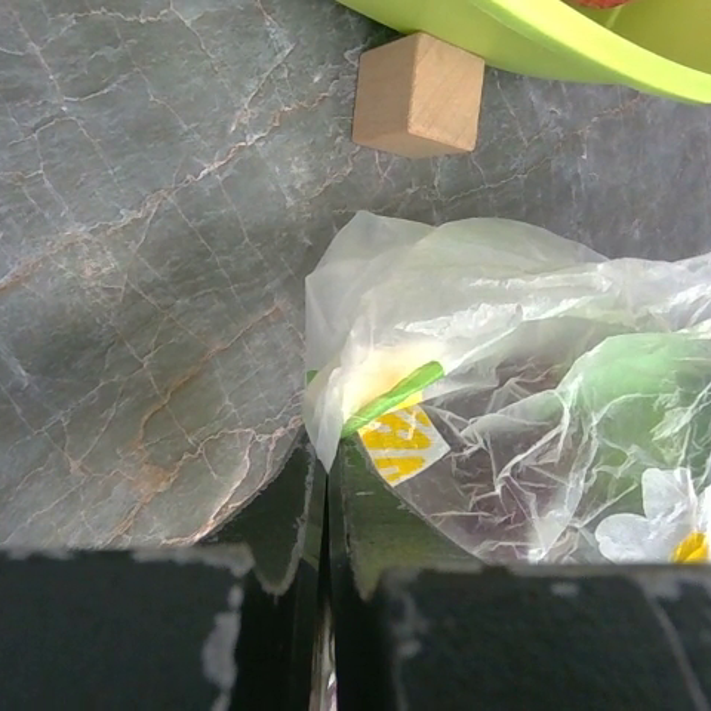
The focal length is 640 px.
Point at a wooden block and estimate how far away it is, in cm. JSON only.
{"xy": [421, 77], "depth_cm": 19.5}
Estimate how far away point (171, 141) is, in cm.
18.3
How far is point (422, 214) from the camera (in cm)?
24.3
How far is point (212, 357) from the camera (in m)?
0.200
